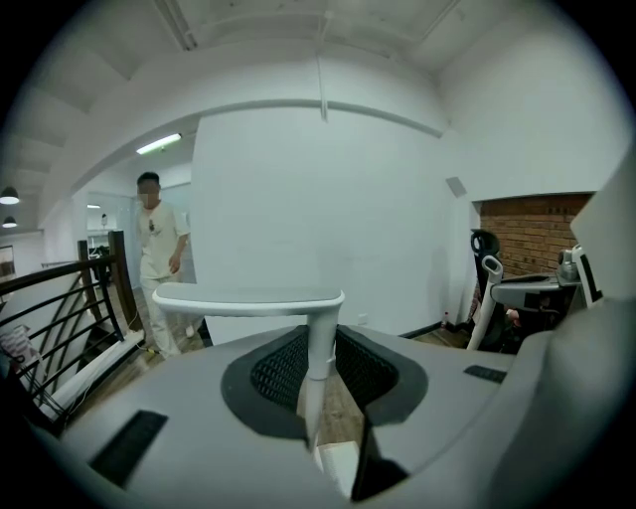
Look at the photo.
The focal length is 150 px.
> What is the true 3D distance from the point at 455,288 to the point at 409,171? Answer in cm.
128.5 cm
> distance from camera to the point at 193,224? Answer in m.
0.912 m
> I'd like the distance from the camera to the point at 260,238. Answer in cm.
99.4 cm
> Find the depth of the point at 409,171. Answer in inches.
42.3 in
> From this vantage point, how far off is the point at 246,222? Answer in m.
0.967 m
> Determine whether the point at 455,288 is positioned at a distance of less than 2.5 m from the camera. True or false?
True
